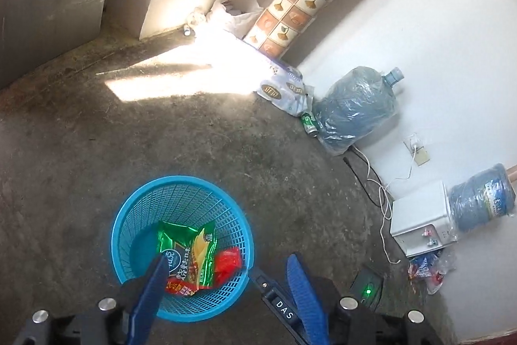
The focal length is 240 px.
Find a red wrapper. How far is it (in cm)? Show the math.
Location: (228, 262)
Edges: (214, 266), (241, 268)
Span in pixels = √((241 − 214)² + (268 − 266)²) = 27 px
Physical span ≈ 5.1 cm
Distance = focal length × physical span / span in pixels = 240 × 5.1 / 27 = 45.3 cm
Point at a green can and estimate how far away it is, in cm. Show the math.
Location: (310, 124)
Edges: (305, 113), (314, 137)
Span in pixels = √((314 − 305)² + (137 − 113)²) = 26 px
Physical span ≈ 10.9 cm
Distance = focal length × physical span / span in pixels = 240 × 10.9 / 26 = 100.6 cm
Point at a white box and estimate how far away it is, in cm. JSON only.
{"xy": [421, 222], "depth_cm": 94.0}
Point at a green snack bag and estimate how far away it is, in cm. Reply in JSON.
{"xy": [190, 258], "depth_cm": 51.4}
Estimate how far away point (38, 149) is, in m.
0.504
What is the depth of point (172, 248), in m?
0.555
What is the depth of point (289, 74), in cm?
95.2
